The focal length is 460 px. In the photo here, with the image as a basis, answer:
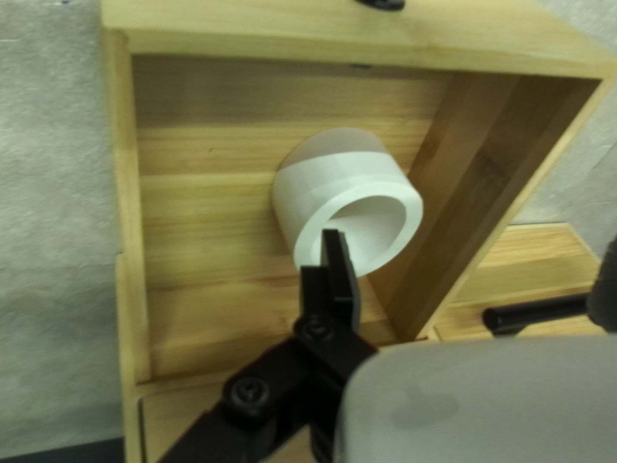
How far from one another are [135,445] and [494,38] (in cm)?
19.7

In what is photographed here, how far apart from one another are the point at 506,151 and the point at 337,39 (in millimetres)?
107

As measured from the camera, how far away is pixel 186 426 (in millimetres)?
194

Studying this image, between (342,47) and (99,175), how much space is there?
140 millimetres

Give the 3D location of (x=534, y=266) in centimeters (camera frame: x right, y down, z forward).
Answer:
(15.2, 2.3, 32.1)

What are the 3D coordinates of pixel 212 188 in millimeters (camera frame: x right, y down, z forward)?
(-46, -21, 217)

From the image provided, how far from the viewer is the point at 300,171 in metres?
0.21

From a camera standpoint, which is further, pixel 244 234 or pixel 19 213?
pixel 244 234

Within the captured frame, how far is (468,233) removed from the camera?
0.21m

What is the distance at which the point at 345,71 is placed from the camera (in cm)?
19.2

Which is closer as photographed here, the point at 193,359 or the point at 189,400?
the point at 189,400

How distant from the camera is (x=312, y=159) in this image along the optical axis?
0.20m

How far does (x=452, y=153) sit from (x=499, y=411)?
0.16 meters

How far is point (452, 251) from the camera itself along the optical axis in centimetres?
22.4

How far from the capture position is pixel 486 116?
0.20 meters

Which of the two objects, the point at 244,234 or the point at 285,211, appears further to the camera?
the point at 244,234

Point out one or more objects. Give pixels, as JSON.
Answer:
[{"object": "thick white ring", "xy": [312, 190]}]

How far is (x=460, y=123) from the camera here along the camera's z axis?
21.2 centimetres
